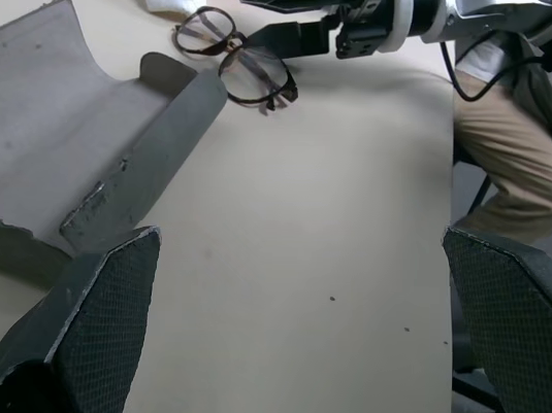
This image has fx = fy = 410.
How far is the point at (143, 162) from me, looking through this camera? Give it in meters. Approximately 0.171 meters.
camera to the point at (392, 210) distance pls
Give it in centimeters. Its depth is about 23.9 centimeters.
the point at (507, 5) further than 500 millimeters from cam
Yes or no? no
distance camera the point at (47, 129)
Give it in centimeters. Approximately 20.4 centimeters.
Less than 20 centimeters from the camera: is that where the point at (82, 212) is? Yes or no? yes
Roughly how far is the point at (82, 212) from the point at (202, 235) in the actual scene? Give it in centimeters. The distance is about 6.4 centimeters.
